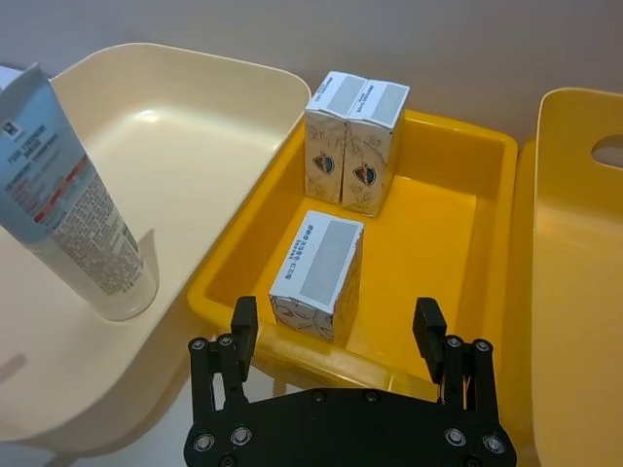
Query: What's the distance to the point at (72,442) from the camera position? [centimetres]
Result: Estimated at 20.2 centimetres.
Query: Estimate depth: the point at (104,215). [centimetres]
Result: That's 24.1 centimetres.
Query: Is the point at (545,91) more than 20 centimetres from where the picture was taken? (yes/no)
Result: yes
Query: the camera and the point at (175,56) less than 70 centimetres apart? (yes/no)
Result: yes
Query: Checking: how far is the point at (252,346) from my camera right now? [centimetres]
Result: Roughly 15.4 centimetres from the viewpoint.
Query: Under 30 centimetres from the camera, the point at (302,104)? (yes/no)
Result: no
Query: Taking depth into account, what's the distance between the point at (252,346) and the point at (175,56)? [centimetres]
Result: I get 36.6 centimetres.
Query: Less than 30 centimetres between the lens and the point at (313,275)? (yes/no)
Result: yes
